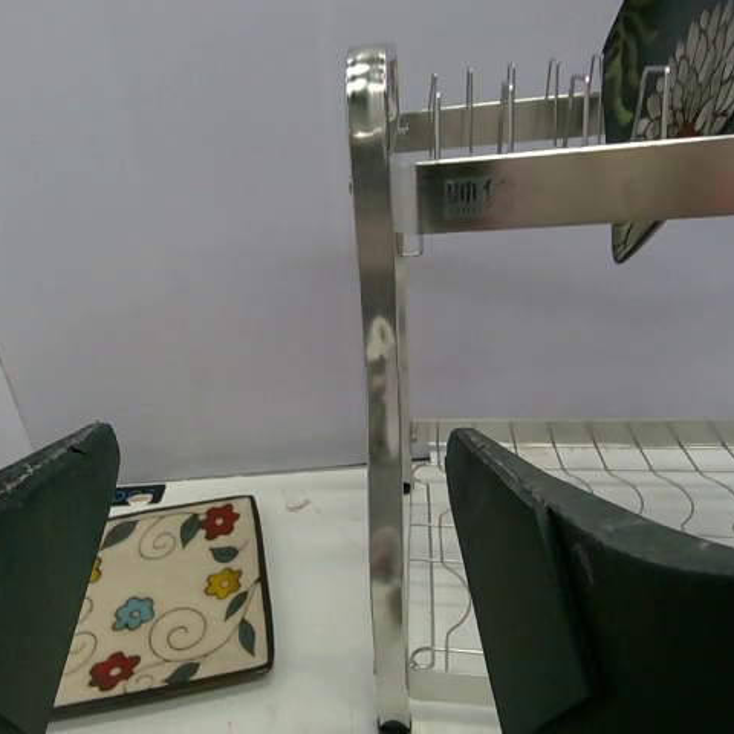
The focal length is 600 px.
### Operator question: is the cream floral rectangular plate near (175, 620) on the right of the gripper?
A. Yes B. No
B. No

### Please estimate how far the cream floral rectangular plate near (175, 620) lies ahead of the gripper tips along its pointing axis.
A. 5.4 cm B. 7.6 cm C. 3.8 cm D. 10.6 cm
B. 7.6 cm

